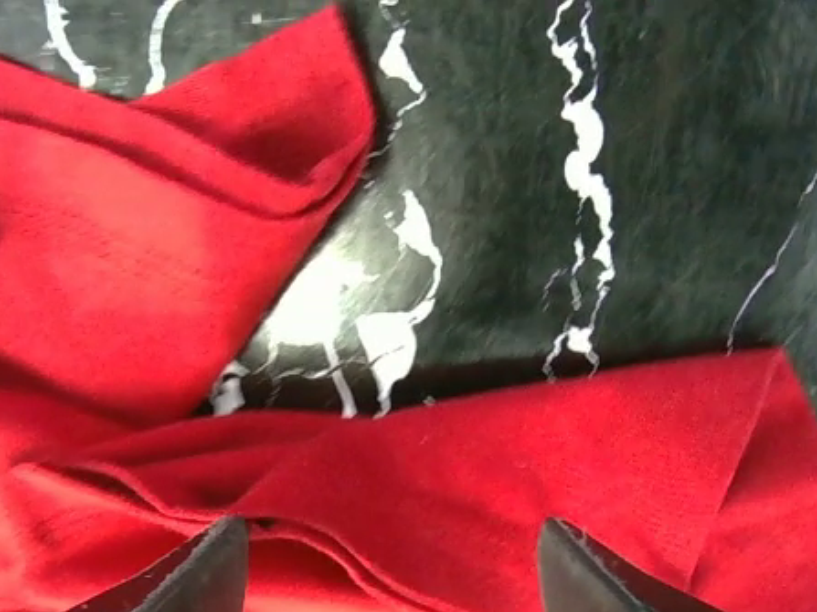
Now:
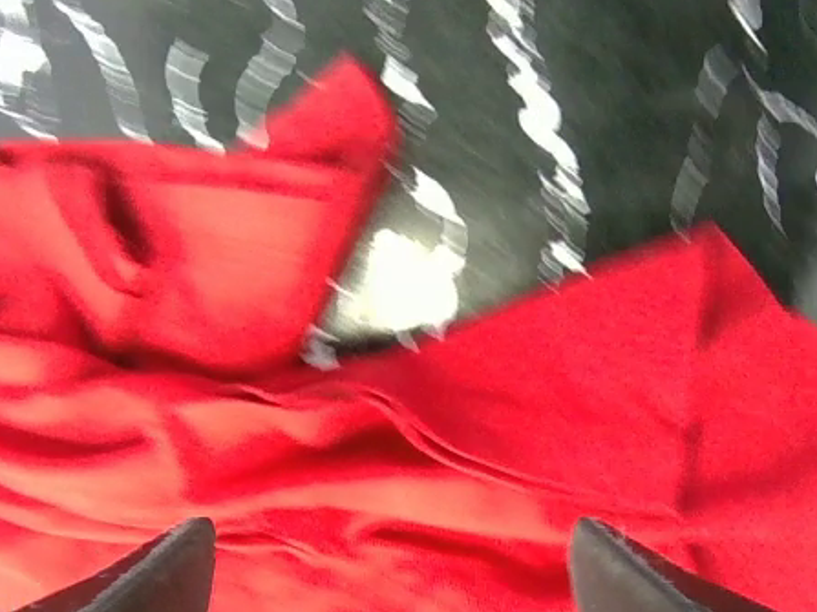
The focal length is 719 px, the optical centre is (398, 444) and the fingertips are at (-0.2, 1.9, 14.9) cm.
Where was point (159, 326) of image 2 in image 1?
out of view
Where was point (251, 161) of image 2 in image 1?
[150, 120]
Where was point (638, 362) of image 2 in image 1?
[644, 489]
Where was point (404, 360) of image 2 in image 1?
[340, 434]
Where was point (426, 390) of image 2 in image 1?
[363, 483]
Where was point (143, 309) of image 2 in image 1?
out of view
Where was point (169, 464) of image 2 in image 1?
[4, 536]
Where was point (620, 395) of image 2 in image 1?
[614, 525]
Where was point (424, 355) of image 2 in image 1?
[367, 431]
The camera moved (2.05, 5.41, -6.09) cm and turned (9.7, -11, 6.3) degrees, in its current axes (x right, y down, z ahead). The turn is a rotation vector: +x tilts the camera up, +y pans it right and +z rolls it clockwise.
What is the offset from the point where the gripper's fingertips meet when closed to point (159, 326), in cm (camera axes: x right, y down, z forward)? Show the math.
Match in image 1: out of view, so can't triangulate
Depth by eye ≈ 25.6 cm
Right of the camera = (x − centre x) × depth ÷ focal length = (159 − 398) × 25.6 ÷ 719 = -8.5 cm
Down from the camera = (y − centre y) × depth ÷ focal length = (326 − 444) × 25.6 ÷ 719 = -4.2 cm
From the fingertips = (right, down, depth) − fingertips = (-8.5, -4.2, 25.6) − (-0.2, 1.9, 14.9) = (-8.3, -6.1, 10.7) cm
Between the fingers? no
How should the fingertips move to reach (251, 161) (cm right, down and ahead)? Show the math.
Match in image 1: (150, 120)
Lens distortion: small
Without the rotation = (150, 120) rotated by (-9.7, 11, -6.3) degrees = (282, 287)
Parallax in y = 287 − 161 = 126 px
Pixels from centre = 287 − 444 = -157 px
Depth = (focal length × move down − pixels from centre × move ahead) ÷ parallax = (719 × 5.41 − (-157) × (-6.09)) ÷ 126 = (3889.79 − 956.13) ÷ 126 = 2933.66 ÷ 126 = 23.3 cm
Right of the camera = (x − centre x) × depth ÷ focal length = (251 − 398) × 23.3 ÷ 719 = -4.8 cm
Down from the camera = (y − centre y) × depth ÷ focal length = (161 − 444) × 23.3 ÷ 719 = -9.2 cm
From the fingertips = (right, down, depth) − fingertips = (-4.8, -9.2, 23.3) − (-0.2, 1.9, 14.9) = (-4.6, -11.1, 8.4) cm
Between the fingers? no
